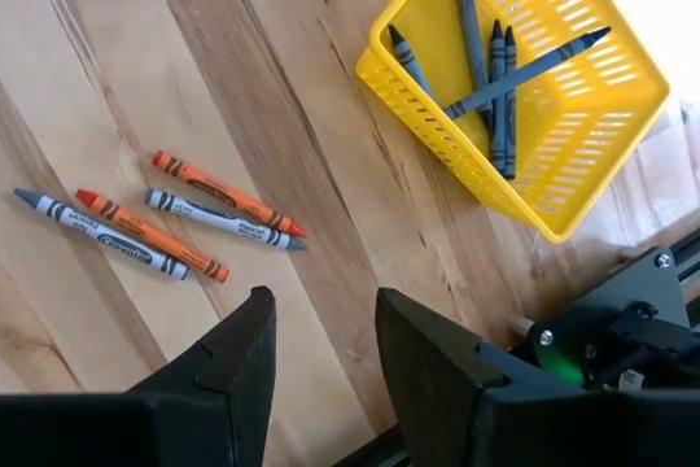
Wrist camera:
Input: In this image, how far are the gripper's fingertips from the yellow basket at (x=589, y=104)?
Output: 25.2 centimetres.
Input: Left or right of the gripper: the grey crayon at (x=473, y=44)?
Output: Right.
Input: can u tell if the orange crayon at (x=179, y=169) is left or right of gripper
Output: Left.
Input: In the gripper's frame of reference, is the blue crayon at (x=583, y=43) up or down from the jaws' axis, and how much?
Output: 7.4 centimetres up.
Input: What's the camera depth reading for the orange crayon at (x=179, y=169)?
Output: 21.7 centimetres.
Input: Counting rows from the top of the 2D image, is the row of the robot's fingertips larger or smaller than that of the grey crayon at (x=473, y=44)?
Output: Larger.
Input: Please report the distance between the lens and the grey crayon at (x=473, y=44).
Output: 24.7 centimetres.
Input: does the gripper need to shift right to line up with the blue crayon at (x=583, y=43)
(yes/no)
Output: Yes.
